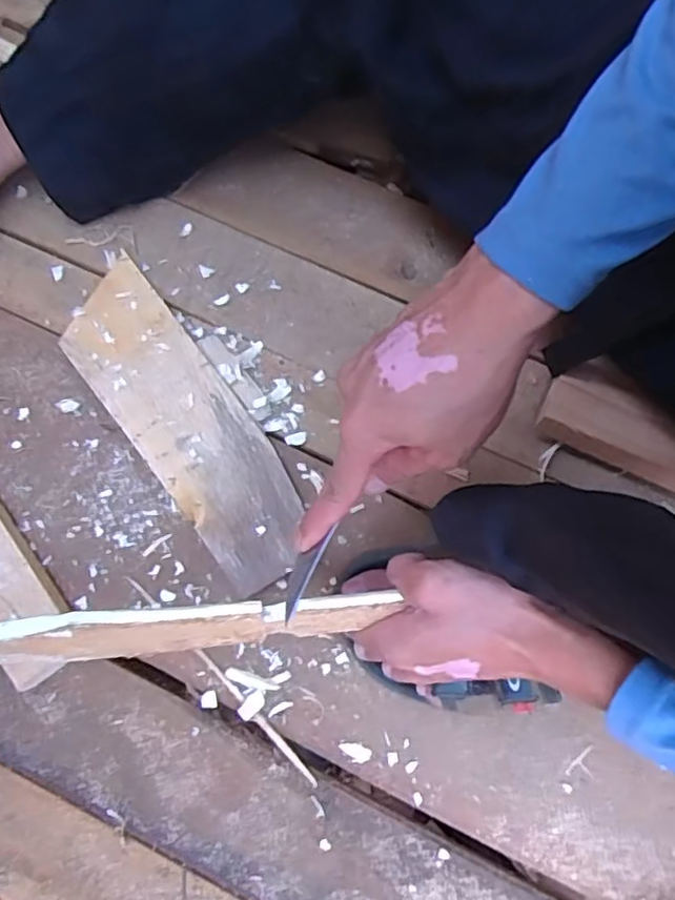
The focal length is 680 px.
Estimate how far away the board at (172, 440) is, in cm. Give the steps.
Edge pixels: (89, 294), (288, 569)
Real size ≈ 26.2 cm
Size in pixels = sqrt((288 - 89)^2 + (569 - 294)^2) = 339 px
Depth = focal length * real size / size in pixels = 680 * 26.2 / 339 = 52.6 cm
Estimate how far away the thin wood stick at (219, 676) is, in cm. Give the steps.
Edge pixels: (129, 577), (316, 787)
Real size ≈ 20.3 cm
Size in pixels = sqrt((316 - 129)^2 + (787 - 577)^2) = 281 px
Depth = focal length * real size / size in pixels = 680 * 20.3 / 281 = 49.1 cm
